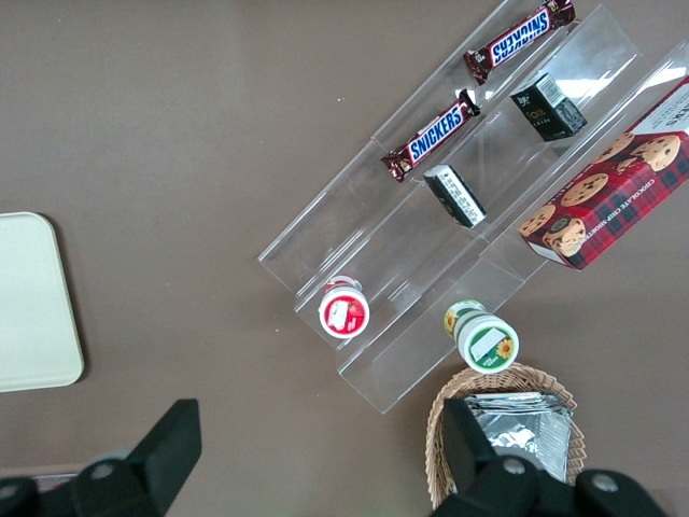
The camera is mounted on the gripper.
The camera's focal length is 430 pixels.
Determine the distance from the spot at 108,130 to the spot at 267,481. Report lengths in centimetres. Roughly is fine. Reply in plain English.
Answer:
distance from the spot at 108,130 to the spot at 267,481 is roughly 56 cm
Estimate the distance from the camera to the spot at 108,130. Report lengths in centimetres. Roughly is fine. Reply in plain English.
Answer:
The spot at 108,130 is at a depth of 57 cm.
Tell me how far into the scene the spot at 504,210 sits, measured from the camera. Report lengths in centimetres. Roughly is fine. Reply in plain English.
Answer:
From the lens, the spot at 504,210 is about 57 cm away.
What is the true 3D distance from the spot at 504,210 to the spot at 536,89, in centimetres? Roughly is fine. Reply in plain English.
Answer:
From the spot at 504,210 to the spot at 536,89 it is 17 cm.
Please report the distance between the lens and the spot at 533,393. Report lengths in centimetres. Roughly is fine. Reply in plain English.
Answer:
From the viewpoint of this photo, the spot at 533,393 is 60 cm away.
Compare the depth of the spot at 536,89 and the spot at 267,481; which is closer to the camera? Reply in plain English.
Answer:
In this photo, of the spot at 536,89 and the spot at 267,481, the one closer to the camera is the spot at 536,89.
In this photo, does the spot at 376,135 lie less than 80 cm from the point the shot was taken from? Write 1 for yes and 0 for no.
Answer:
1
